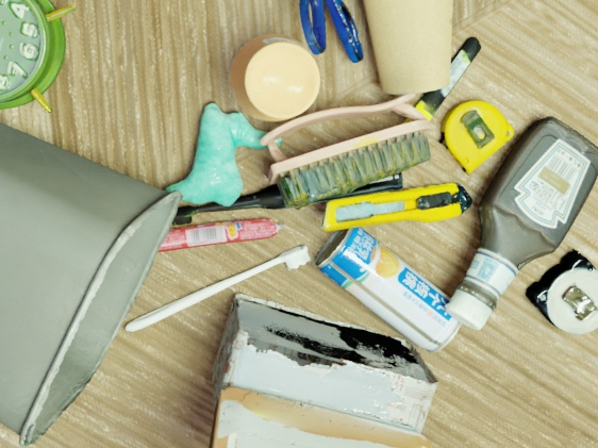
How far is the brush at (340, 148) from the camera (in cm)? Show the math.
Opposite edges: (268, 175), (430, 119)
True size across the line of sight ≈ 14.7 cm
Apparent size = sqrt((430 - 268)^2 + (175 - 119)^2) = 171 px
Focal length ≈ 980 px
Distance = focal length * true size / apparent size = 980 * 14.7 / 171 = 84.2 cm
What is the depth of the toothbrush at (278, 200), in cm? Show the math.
Opposite edges: (176, 213), (401, 176)
True size across the line of sight ≈ 20.4 cm
Apparent size = sqrt((401 - 176)^2 + (213 - 176)^2) = 228 px
Distance = focal length * true size / apparent size = 980 * 20.4 / 228 = 87.7 cm
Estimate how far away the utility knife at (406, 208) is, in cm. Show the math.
Opposite edges: (323, 218), (471, 198)
True size across the line of sight ≈ 13.1 cm
Apparent size = sqrt((471 - 323)^2 + (218 - 198)^2) = 149 px
Distance = focal length * true size / apparent size = 980 * 13.1 / 149 = 86.2 cm
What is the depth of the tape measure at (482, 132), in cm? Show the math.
Opposite edges: (449, 151), (500, 110)
True size across the line of sight ≈ 5.8 cm
Apparent size = sqrt((500 - 449)^2 + (151 - 110)^2) = 65 px
Distance = focal length * true size / apparent size = 980 * 5.8 / 65 = 87.4 cm
